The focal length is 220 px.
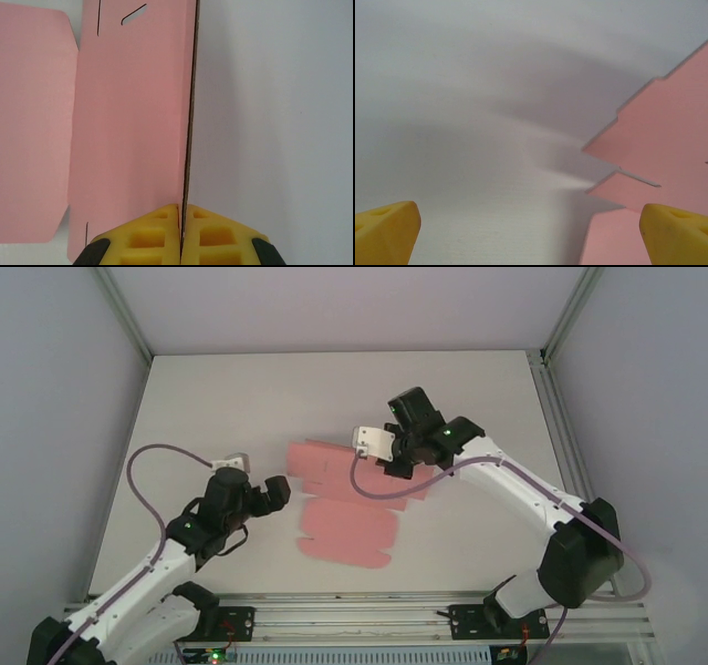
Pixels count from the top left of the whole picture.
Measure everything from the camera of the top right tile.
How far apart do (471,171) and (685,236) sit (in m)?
0.154

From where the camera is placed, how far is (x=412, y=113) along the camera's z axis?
0.185 m

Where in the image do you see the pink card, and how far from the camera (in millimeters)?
(667,138), 129 millimeters

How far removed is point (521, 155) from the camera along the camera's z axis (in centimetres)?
21.2

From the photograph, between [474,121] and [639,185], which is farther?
[474,121]

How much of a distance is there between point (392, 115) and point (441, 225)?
9.6 cm

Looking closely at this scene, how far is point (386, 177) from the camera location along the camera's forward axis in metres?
0.161

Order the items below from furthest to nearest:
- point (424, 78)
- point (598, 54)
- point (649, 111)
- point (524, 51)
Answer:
1. point (598, 54)
2. point (524, 51)
3. point (424, 78)
4. point (649, 111)

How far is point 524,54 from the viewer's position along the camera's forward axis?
0.253m

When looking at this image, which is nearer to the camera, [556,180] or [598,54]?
[556,180]

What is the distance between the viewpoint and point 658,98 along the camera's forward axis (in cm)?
11.2

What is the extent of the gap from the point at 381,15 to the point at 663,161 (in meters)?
0.262

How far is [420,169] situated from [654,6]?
18.84 inches

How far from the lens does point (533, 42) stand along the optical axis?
265 millimetres

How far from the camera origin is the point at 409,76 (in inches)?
7.62

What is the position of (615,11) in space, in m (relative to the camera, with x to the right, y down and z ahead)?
(0.136, -0.195, 0.355)

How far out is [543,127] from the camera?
0.234 m

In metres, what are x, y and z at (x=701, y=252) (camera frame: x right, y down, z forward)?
(0.049, 0.034, 0.063)
